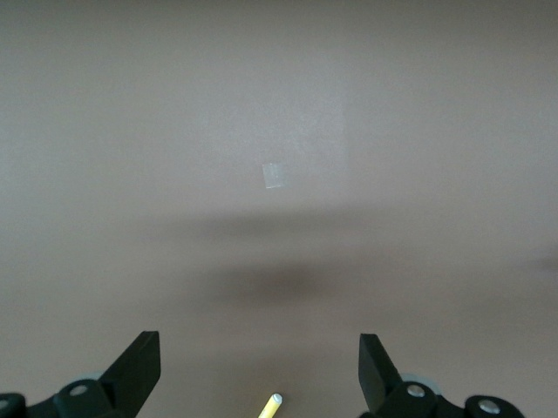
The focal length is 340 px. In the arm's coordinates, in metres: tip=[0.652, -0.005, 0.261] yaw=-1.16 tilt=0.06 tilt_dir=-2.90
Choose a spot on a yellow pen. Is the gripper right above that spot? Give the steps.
Yellow pen: at (274, 402)
Going straight down, the gripper lands at: (275, 231)
Offset right in the image: about -0.008 m
Offset up in the image: about -0.230 m
Image right, in the arm's axes = (cos(yaw), sin(yaw)) = (cos(-1.16), sin(-1.16)) = (0.399, -0.917)
Image up, in the arm's axes = (-sin(yaw), cos(yaw)) = (0.917, 0.399)
Move = offset right * image right + offset up * image up = -0.008 * (0.399, -0.917) + (-0.230) * (0.917, 0.399) = (-0.214, -0.084) m
Target = tip + move = (0.652, -0.005) + (-0.214, -0.084) = (0.438, -0.089) m
Distance to move = sqrt((-0.214)^2 + (-0.084)^2) = 0.230 m
Lined up (within 0.02 m)? 0.230 >= 0.02, so no
